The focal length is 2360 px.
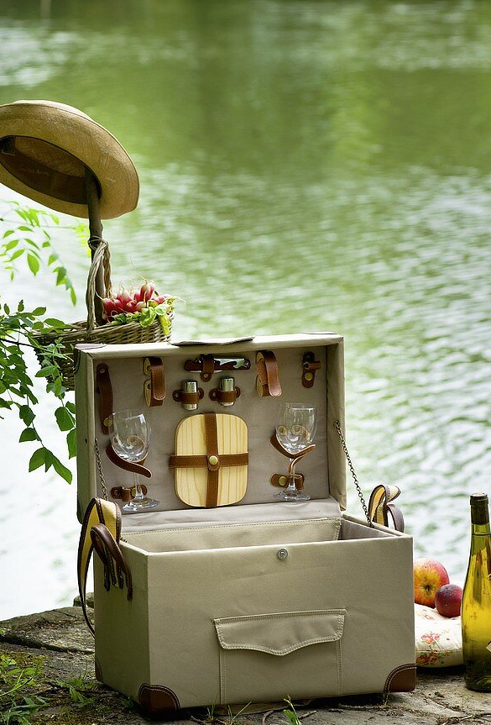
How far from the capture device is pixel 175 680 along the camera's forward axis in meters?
4.85

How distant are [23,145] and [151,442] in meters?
0.81

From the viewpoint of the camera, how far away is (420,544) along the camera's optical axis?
9.25 m

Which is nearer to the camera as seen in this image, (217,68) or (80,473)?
(80,473)

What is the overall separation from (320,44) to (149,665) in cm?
4042

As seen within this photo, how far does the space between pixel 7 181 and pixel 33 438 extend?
714 mm

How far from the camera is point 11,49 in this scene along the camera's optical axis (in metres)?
42.8

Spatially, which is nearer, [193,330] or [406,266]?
[193,330]

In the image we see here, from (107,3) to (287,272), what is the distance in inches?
1916

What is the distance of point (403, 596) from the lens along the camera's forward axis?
5.04 m

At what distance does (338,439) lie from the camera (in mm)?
5601

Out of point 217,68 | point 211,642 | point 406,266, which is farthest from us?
point 217,68

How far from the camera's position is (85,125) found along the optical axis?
5.46m

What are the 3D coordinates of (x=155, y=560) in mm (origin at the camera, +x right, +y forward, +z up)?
(-180, 4714, -396)

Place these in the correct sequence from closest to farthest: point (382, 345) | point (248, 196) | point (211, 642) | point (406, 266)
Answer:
point (211, 642), point (382, 345), point (406, 266), point (248, 196)

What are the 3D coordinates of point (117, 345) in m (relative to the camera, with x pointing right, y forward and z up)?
(-0.29, 5.23, 0.04)

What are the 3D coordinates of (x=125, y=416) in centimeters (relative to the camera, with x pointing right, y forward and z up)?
(-27, 524, -12)

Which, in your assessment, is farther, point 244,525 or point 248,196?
point 248,196

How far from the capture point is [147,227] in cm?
2006

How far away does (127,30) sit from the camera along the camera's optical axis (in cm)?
4955

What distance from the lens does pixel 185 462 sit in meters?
5.56

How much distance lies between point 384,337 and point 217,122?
16.7 metres

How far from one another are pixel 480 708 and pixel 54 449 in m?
6.15
